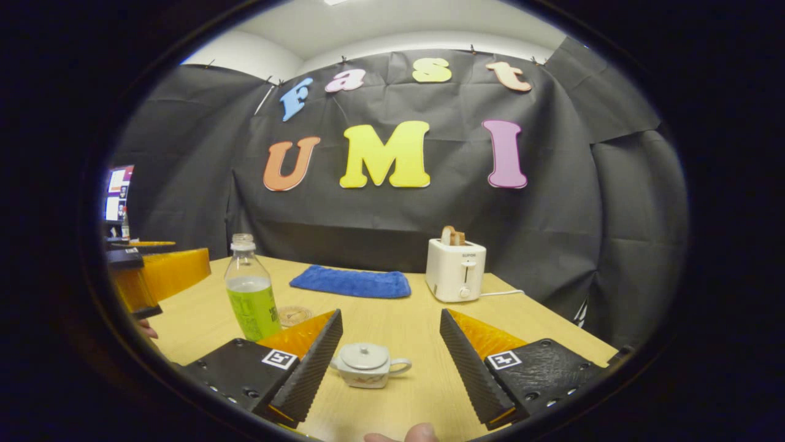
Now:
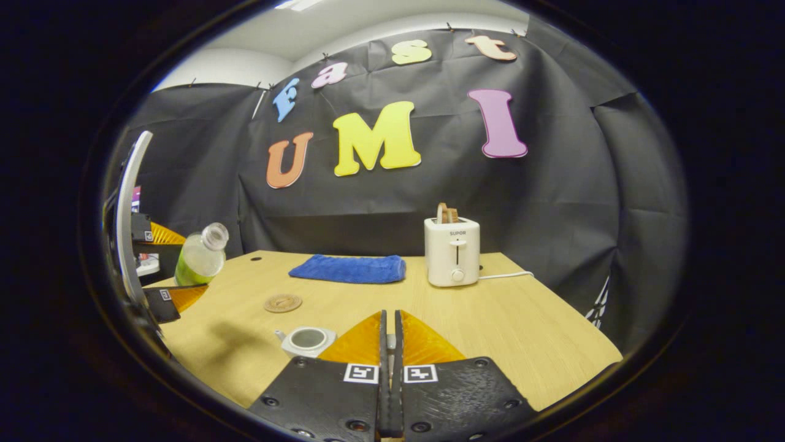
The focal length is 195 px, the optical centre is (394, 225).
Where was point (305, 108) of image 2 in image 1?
[314, 111]
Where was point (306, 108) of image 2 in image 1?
[315, 112]
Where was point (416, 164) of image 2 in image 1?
[425, 185]
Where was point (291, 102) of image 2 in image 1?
[300, 102]
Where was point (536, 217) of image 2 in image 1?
[527, 242]
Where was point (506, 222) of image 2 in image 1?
[499, 246]
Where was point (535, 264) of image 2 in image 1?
[523, 284]
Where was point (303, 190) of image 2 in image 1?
[303, 196]
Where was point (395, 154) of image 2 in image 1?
[405, 173]
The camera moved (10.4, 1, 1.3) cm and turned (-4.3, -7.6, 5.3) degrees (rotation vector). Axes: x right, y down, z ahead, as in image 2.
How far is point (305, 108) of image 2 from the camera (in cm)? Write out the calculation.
Same point in image 1: (314, 111)
Lens distortion: too large to triangulate
Depth ≈ 78.6 cm
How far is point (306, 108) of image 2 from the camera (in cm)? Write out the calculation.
Same point in image 1: (315, 112)
Lens distortion: too large to triangulate
Depth ≈ 78.3 cm
